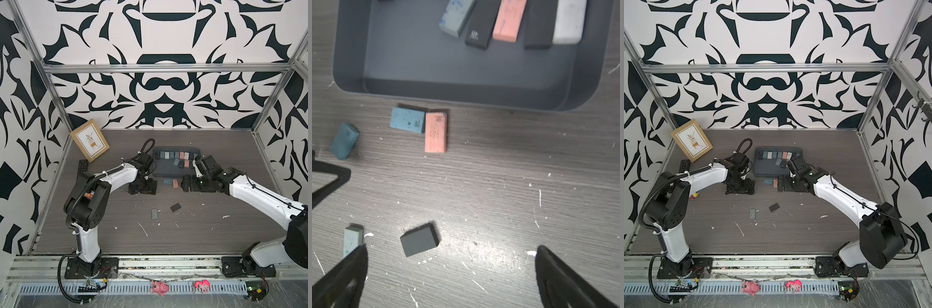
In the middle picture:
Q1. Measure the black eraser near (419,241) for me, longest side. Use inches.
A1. Estimated 1.8 in.

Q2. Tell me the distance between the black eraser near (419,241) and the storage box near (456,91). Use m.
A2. Straight line: 0.174 m.

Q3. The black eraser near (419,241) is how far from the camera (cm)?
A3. 20.9 cm.

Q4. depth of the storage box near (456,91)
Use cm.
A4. Roughly 20.3 cm.

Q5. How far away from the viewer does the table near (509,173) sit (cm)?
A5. Roughly 19.1 cm.

